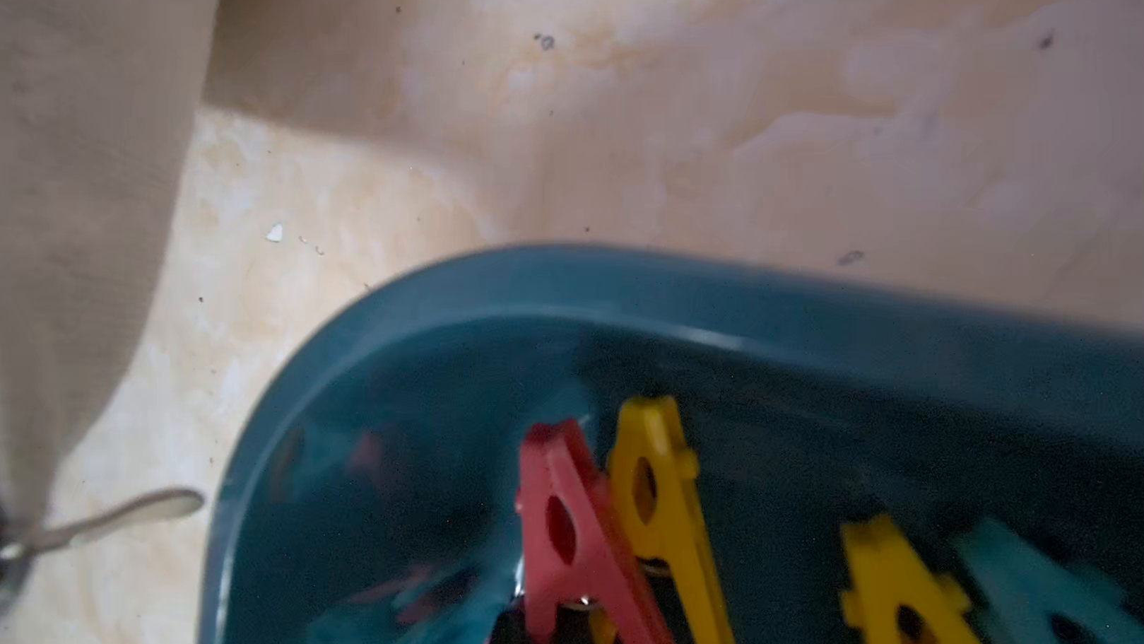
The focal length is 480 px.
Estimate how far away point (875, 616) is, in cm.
7.3
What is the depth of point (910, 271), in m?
0.08
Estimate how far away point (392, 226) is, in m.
0.13
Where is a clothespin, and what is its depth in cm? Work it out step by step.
Pixel: (557, 539)
Edge pixels: (526, 615), (638, 567)
Size in pixels = sqrt((638 - 526)^2 + (615 - 567)^2) = 122 px
Actual size ≈ 2.1 cm
Distance from the camera = focal length * actual size / size in pixels = 480 * 2.1 / 122 = 8.3 cm
